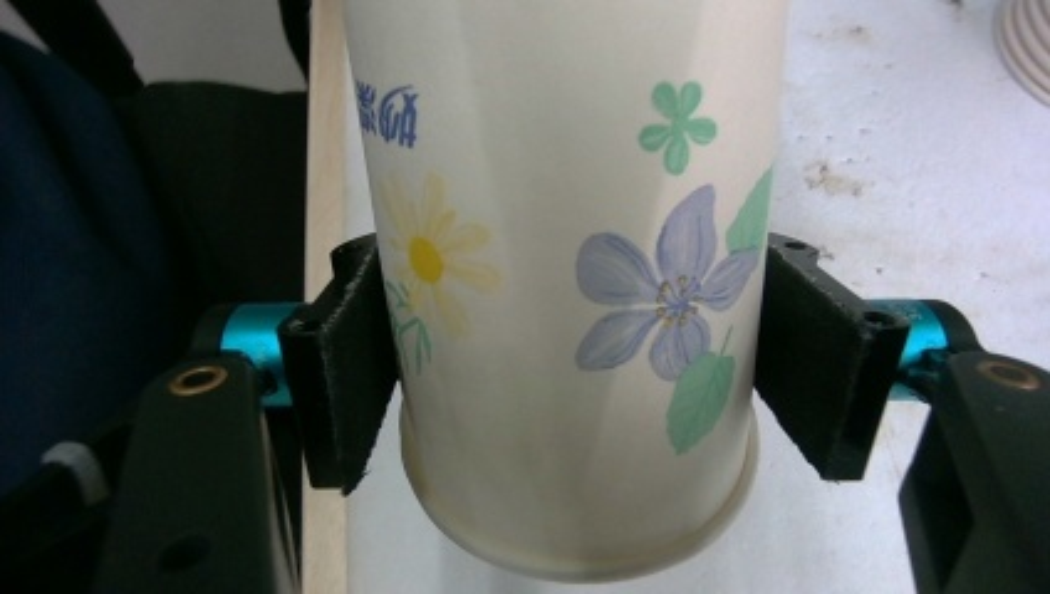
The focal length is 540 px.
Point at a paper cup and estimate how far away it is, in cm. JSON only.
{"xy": [570, 120], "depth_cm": 5.9}
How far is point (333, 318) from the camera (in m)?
0.075
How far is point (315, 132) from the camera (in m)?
0.194
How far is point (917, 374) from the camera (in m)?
0.071
